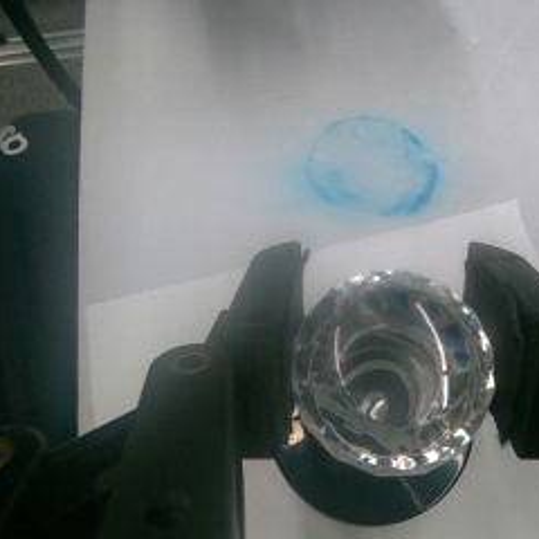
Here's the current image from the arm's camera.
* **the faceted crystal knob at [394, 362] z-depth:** 3.2 in
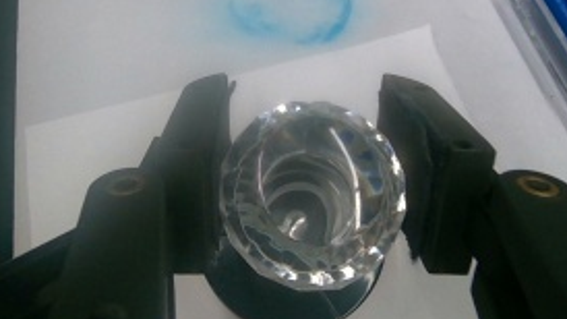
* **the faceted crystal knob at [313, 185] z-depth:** 3.0 in
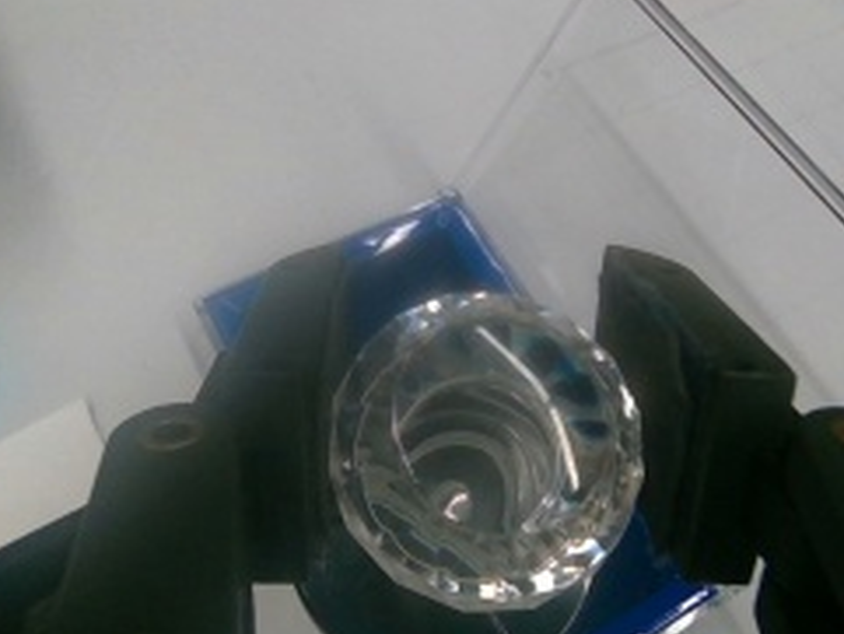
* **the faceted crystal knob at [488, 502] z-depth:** 3.3 in
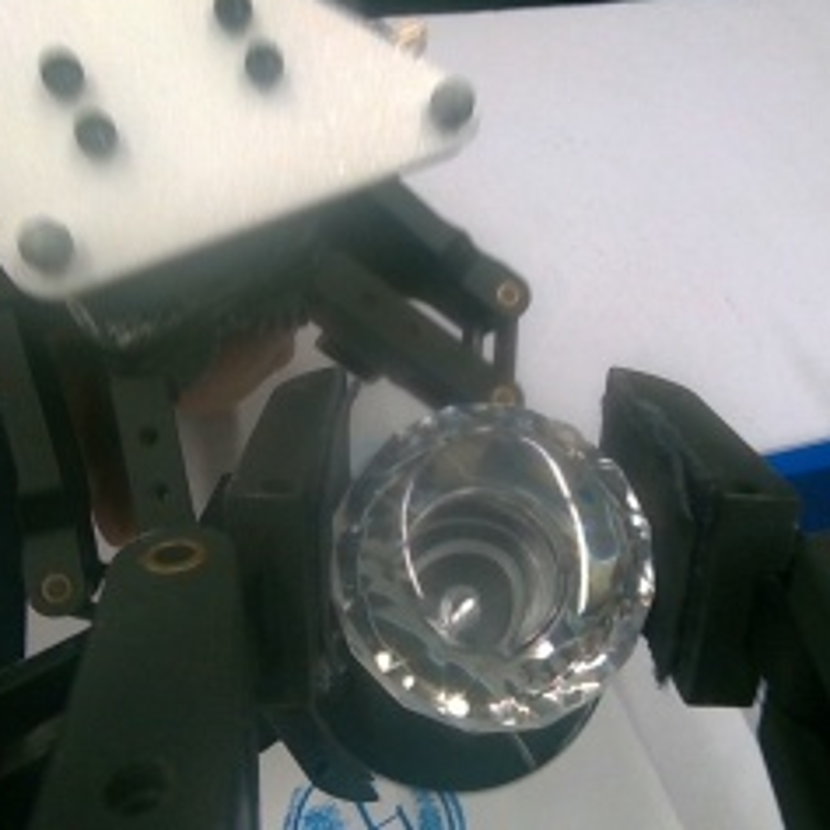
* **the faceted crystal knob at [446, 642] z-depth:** 3.1 in
